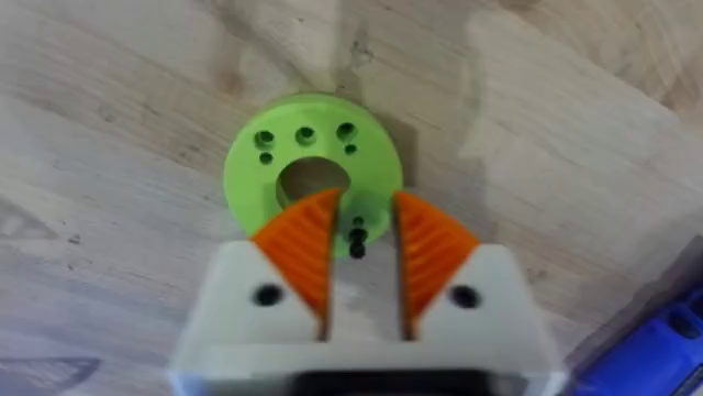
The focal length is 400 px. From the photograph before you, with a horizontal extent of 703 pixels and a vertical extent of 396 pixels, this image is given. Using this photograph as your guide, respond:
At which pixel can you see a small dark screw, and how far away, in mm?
(357,235), 207 mm

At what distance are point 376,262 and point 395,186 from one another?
63 millimetres

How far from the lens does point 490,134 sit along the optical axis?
213 mm

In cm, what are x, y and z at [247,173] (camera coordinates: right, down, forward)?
(-5.2, -0.9, 19.3)

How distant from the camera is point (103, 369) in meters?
0.279

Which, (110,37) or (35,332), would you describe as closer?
(110,37)

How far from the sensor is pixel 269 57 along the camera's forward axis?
0.622ft

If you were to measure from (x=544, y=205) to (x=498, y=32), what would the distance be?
0.104m

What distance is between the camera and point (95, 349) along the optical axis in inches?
10.62

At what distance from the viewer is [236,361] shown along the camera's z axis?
0.401 ft

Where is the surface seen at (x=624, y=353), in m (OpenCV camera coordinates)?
(0.182, 0.109, 0.272)

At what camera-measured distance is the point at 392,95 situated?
20.1cm

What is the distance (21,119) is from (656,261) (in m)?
0.372

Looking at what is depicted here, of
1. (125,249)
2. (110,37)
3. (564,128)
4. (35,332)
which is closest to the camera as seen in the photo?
(110,37)

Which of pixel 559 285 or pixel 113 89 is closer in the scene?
pixel 113 89

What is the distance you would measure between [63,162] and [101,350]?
13.9cm

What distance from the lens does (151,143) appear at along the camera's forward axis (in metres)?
0.206

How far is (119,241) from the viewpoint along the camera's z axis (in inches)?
9.12
